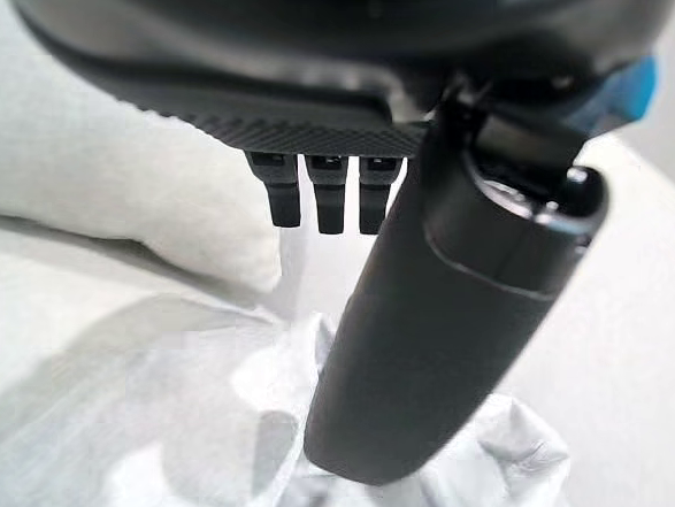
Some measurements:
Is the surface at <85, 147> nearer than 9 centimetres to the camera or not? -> No
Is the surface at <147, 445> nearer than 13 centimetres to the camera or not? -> No
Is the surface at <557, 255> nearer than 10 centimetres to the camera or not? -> Yes
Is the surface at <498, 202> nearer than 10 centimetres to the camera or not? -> Yes
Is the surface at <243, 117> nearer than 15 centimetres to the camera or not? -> Yes
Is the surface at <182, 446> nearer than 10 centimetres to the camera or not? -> No
